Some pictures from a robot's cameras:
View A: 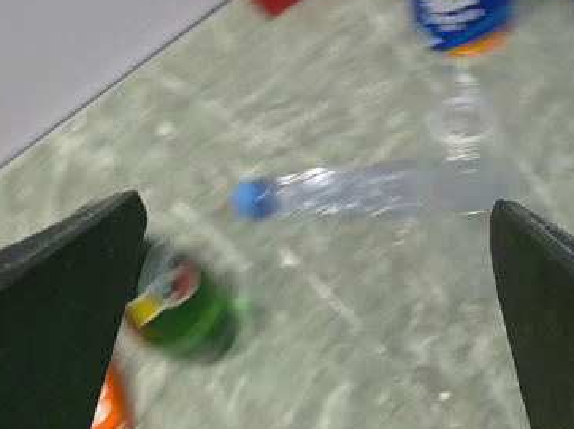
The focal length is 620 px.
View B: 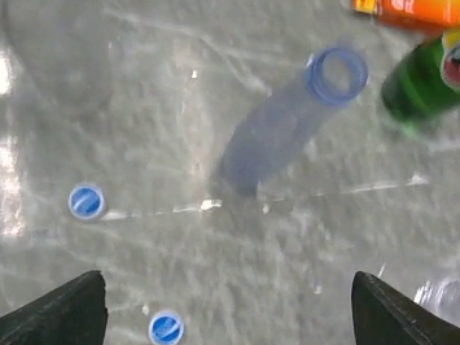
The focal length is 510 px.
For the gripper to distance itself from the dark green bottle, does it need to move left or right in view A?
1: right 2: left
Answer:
1: right
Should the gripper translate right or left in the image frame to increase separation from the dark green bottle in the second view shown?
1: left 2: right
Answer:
1: left
